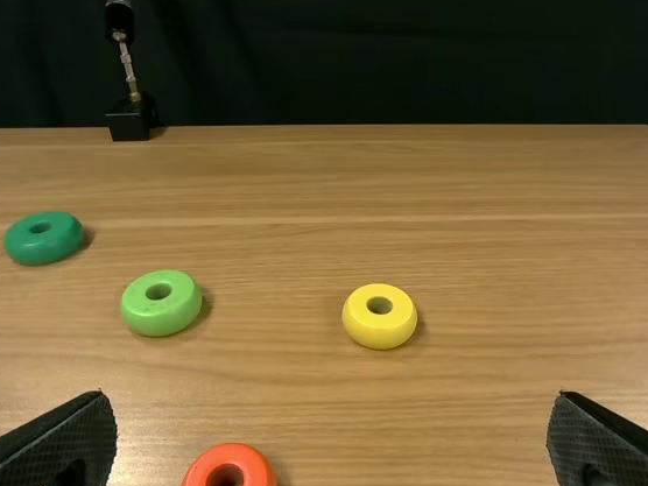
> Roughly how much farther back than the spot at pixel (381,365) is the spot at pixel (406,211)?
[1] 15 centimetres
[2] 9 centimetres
[1] 15 centimetres
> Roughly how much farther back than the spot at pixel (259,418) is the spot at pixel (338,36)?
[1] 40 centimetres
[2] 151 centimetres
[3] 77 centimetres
[1] 40 centimetres
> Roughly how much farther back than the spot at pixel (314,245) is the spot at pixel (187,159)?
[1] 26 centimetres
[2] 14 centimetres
[2] 14 centimetres
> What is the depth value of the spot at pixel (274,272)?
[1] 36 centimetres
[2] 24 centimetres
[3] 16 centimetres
[1] 36 centimetres
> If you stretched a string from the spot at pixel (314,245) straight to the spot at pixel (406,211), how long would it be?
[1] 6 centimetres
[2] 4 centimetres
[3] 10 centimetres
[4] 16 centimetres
[3] 10 centimetres
